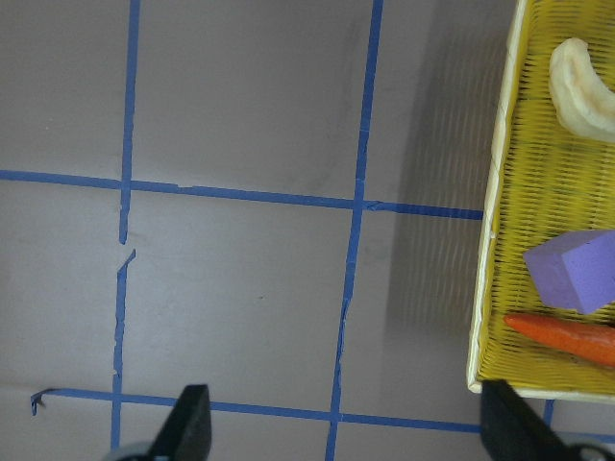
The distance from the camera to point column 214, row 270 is 47.2 centimetres.
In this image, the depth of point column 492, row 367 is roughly 43.0 centimetres.
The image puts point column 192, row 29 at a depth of 44.3 centimetres.
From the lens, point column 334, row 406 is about 48.9 centimetres away.
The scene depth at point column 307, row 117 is 45.2 centimetres.
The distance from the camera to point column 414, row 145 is 45.4 centimetres.
